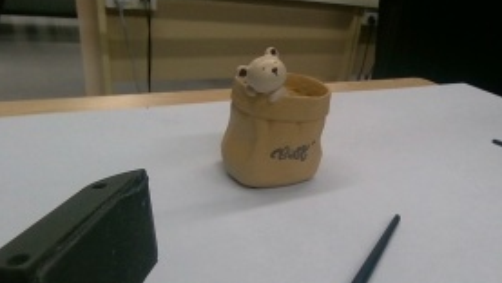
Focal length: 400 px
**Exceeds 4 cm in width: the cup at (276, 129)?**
yes

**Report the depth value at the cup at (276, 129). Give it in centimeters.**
Seen from the camera, the cup at (276, 129) lies at a depth of 29.2 cm.

